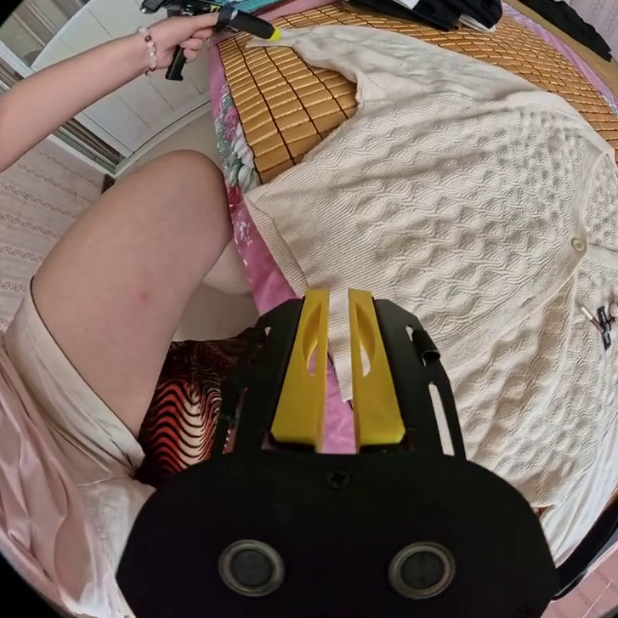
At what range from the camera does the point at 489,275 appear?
162mm

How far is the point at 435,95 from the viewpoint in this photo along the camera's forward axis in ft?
0.61

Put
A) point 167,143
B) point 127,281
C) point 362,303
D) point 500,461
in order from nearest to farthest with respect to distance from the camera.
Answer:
point 362,303 → point 500,461 → point 127,281 → point 167,143

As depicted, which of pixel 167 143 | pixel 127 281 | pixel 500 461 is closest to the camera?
pixel 500 461

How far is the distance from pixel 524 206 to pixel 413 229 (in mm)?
128

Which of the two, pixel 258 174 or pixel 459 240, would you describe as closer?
pixel 459 240

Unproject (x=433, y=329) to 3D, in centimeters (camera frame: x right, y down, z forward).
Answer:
(9.7, 1.7, 17.1)

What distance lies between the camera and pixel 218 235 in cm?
27.3

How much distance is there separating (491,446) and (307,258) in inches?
9.29

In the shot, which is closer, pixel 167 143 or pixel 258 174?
pixel 258 174

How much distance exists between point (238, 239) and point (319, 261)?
0.11 m

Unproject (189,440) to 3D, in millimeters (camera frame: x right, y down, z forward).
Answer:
(-146, 157, 247)

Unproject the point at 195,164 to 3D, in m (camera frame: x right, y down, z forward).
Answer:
(-0.142, -0.170, 0.241)

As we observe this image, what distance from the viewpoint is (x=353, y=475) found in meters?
0.05

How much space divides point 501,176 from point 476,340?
6.57 inches

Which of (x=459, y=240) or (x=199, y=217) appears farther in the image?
(x=199, y=217)

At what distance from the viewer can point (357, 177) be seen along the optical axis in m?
0.20

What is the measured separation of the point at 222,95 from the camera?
0.27 m

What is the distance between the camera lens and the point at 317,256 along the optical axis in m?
0.20

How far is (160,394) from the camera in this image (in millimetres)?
263

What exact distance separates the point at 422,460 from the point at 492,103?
384 millimetres

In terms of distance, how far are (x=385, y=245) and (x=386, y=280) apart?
2.9 centimetres

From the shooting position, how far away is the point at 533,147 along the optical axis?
0.510 feet
